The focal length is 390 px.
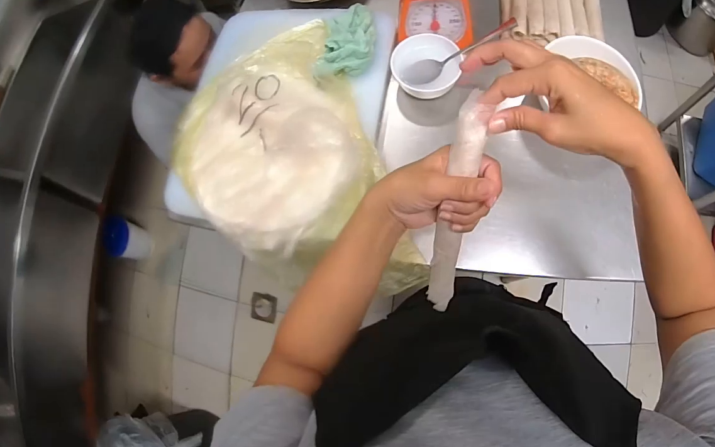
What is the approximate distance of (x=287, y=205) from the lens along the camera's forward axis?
51.3cm

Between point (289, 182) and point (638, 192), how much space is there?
40.9 cm

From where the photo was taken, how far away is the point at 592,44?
46.0 cm

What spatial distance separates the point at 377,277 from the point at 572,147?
21.6 cm

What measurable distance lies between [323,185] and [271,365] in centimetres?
23.7

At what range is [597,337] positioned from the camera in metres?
1.186

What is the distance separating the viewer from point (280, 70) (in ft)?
1.883

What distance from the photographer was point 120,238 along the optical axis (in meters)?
1.348

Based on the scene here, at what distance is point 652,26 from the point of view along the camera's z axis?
1.339 meters

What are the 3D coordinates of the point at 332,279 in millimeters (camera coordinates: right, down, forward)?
(-24, 53, 364)

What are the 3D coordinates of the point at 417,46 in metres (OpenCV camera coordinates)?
(0.084, -0.267, 0.537)

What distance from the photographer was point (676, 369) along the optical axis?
21.3 centimetres

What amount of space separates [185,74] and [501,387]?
76.9 centimetres

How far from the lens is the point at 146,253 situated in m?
1.564

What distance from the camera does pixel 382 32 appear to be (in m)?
0.582

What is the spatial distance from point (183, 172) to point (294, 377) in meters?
0.380

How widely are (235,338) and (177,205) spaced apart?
1045 millimetres

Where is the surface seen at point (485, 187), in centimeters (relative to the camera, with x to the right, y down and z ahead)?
(9.5, -2.6, 27.5)
